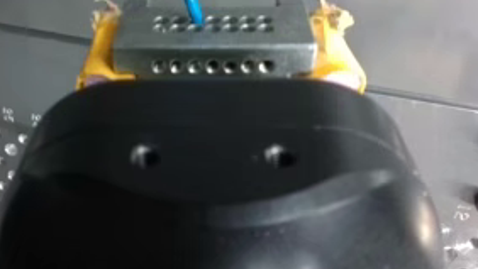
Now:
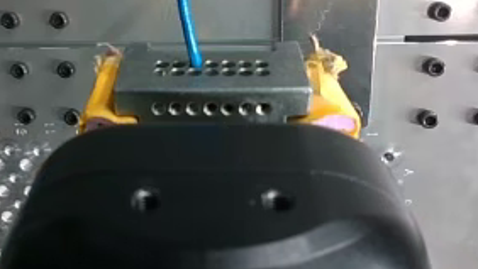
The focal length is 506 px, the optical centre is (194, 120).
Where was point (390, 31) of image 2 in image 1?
out of view
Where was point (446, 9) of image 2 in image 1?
out of view
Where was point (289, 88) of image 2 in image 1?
moved
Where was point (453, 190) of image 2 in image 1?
out of view
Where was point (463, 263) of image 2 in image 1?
out of view
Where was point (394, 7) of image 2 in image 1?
out of view
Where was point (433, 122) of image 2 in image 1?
out of view
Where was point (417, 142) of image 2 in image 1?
out of view
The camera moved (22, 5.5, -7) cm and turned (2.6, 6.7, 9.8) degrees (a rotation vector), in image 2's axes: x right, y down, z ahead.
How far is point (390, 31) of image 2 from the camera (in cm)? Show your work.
Match in image 1: out of view, so can't triangulate
Estimated depth ~ 28.3 cm
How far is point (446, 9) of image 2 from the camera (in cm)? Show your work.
Match in image 1: out of view, so can't triangulate
Estimated depth ~ 27.3 cm
